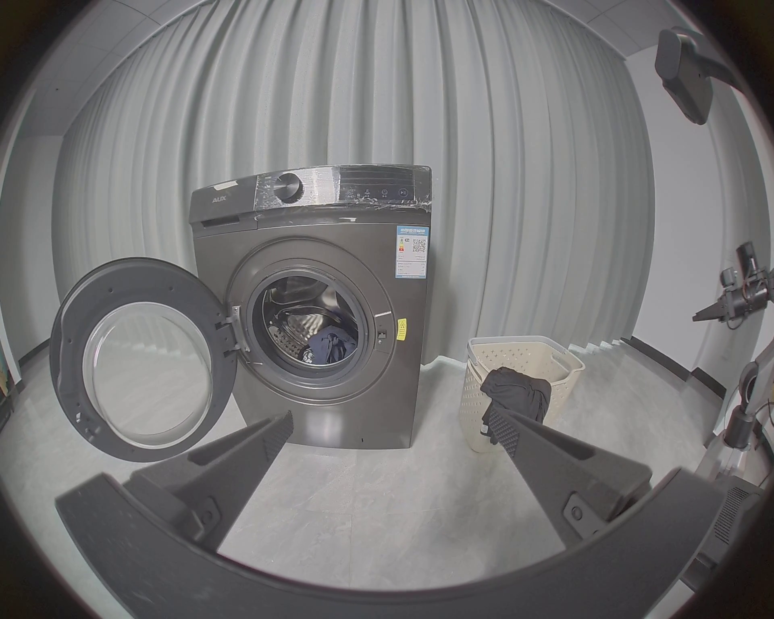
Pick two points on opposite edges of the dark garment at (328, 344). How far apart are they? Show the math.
True size ~ 14.1 cm
Edges: (312, 350), (351, 337)
Apparent size = sqrt((351 - 312)**2 + (350 - 337)**2) = 41 px
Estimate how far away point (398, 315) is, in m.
0.474
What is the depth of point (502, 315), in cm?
106.6
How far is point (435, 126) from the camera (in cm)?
75.6
